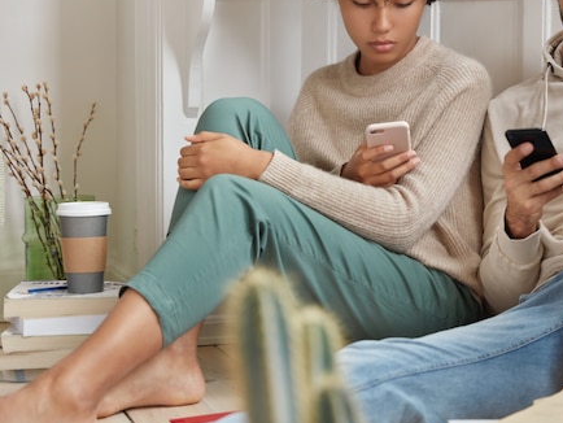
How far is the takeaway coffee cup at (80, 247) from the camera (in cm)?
346.9
